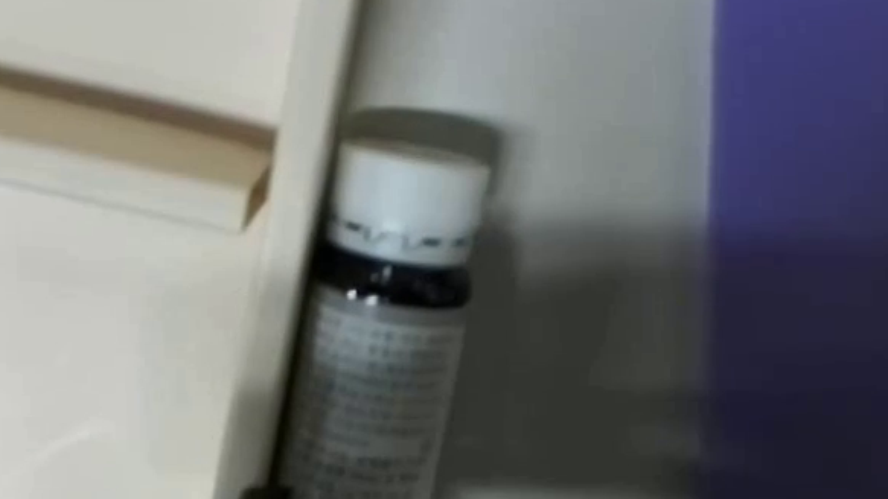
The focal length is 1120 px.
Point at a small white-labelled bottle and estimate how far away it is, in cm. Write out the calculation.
Pixel: (380, 344)
Endpoints: (291, 389), (447, 418)
Span in pixels = sqrt((447 - 291)^2 + (418 - 389)^2) = 159 px
Actual span: about 2.3 cm
Depth = focal length * actual span / span in pixels = 1120 * 2.3 / 159 = 16.2 cm
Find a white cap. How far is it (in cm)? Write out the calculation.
Pixel: (407, 200)
Endpoints: (334, 191), (480, 215)
Span in pixels = sqrt((480 - 334)^2 + (215 - 191)^2) = 148 px
Actual span: about 2.0 cm
Depth = focal length * actual span / span in pixels = 1120 * 2.0 / 148 = 15.1 cm
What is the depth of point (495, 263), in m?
0.171
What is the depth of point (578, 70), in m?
0.161
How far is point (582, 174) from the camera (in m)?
0.166
